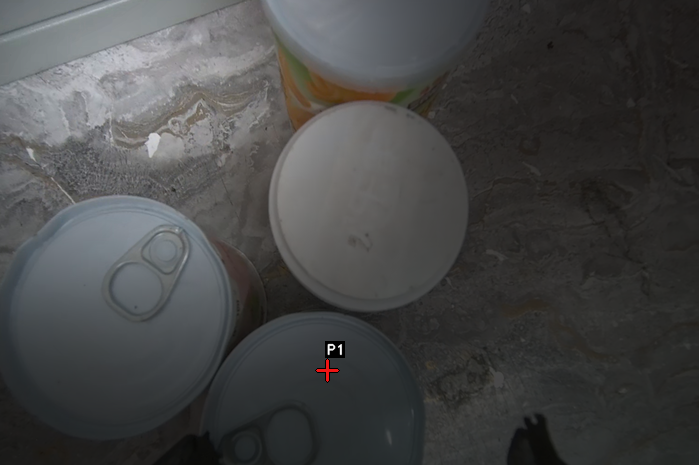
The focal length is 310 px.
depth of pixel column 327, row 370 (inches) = 4
